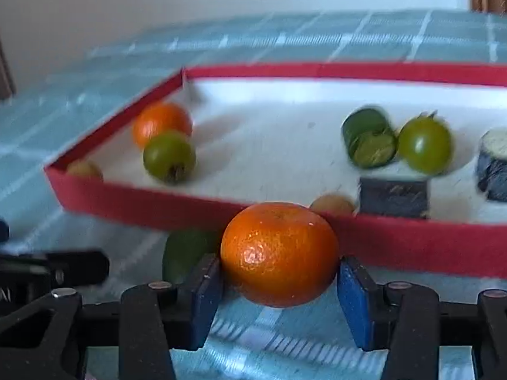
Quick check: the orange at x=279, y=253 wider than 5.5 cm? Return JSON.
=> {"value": false}
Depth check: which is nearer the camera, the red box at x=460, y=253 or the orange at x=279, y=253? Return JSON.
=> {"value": "orange"}
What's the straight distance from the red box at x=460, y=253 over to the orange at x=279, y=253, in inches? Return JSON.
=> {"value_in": 3.5}
